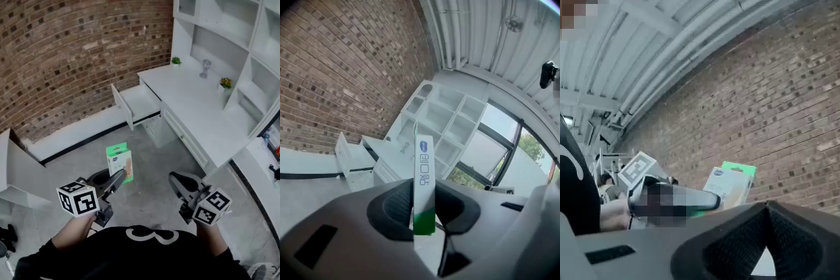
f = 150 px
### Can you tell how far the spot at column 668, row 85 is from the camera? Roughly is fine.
approx. 8 feet

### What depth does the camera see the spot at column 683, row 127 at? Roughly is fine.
approx. 7 feet

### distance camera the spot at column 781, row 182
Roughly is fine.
approx. 3 feet

